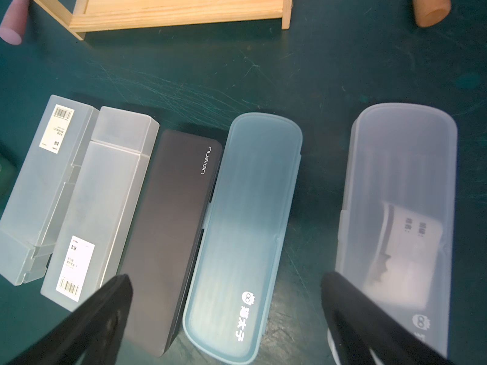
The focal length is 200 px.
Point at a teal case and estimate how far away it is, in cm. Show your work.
Pixel: (245, 222)
Opposite edges: (204, 228), (282, 246)
Size in pixels = √((282 − 204)² + (246 − 228)²) = 80 px
True size ≈ 7.6 cm
Depth = focal length × true size ÷ size in pixels = 200 × 7.6 ÷ 80 = 19.0 cm
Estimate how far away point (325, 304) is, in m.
0.099
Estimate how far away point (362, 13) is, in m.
0.225
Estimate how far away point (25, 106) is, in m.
0.315
